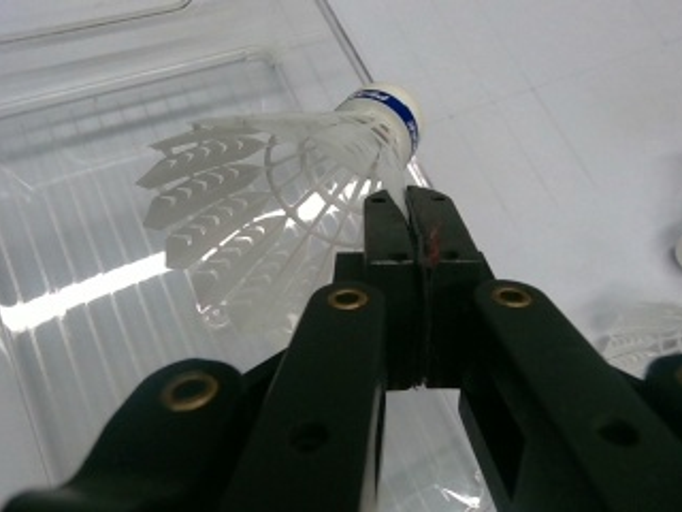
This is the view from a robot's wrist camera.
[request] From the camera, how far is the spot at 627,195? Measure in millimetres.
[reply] 256 mm
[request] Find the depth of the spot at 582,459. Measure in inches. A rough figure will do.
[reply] 2 in
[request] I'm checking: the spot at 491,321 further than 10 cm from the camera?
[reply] Nope
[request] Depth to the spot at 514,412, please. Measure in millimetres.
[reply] 63 mm
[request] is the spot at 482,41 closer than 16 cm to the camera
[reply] Nope
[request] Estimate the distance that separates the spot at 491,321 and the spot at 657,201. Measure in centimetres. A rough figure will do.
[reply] 25 cm
